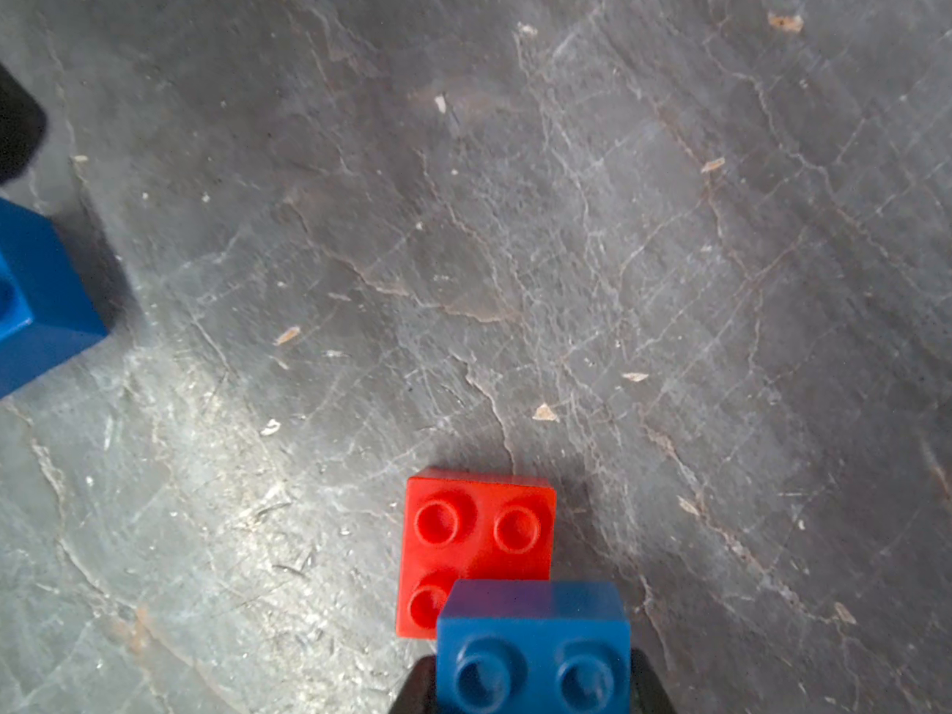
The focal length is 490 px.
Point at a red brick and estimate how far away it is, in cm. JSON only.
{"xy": [479, 524], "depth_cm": 10.4}
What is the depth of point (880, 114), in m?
0.127
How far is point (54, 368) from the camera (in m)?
0.121
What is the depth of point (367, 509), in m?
0.122
